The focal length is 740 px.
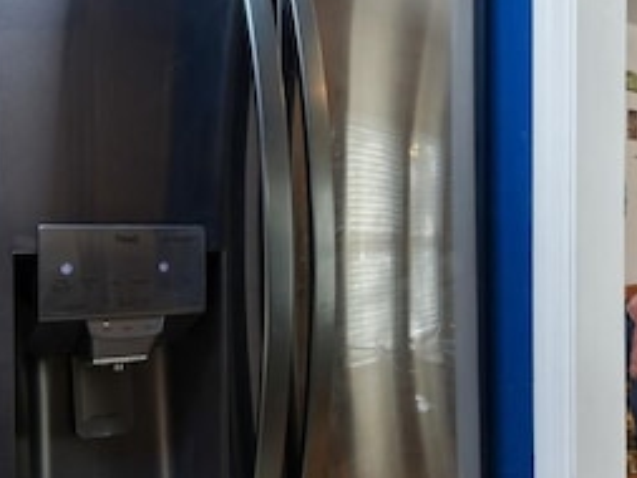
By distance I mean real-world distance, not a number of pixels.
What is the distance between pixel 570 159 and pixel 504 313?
0.29m

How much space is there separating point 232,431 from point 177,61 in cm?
47

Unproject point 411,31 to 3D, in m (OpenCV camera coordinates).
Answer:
(0.13, -0.31, 1.12)

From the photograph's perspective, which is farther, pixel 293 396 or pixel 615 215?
pixel 615 215

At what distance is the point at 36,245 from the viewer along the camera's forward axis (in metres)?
0.78

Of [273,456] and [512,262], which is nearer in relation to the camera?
[273,456]

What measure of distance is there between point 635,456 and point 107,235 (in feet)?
12.8

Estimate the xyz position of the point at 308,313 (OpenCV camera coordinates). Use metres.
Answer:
(-0.02, 0.10, 0.97)

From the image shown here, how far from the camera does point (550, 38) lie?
1249 mm

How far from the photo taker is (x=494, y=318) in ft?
4.46

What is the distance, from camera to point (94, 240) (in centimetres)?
81

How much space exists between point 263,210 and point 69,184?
0.25m

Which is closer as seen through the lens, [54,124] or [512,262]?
[54,124]

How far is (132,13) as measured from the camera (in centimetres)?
85

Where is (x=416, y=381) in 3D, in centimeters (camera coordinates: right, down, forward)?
(14, 21, 113)

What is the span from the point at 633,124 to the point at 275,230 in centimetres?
475

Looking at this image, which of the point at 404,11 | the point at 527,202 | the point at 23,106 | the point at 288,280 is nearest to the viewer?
the point at 23,106

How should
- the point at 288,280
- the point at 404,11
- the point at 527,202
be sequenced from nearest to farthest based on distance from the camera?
the point at 288,280
the point at 404,11
the point at 527,202

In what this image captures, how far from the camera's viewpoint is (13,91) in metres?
0.77

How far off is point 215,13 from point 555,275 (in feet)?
2.31

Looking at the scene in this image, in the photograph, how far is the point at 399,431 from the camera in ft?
3.64

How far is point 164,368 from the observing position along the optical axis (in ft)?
3.09

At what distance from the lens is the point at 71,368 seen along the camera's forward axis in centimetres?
89
